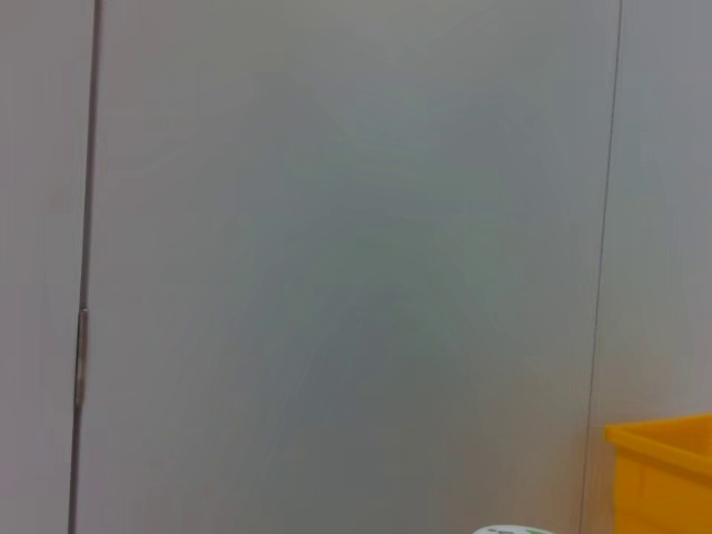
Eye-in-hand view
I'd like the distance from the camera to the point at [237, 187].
~36.5 cm
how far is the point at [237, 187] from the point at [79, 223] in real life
~8.3 cm
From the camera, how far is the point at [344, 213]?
~40.4 cm
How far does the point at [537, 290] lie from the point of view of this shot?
~50.6 cm
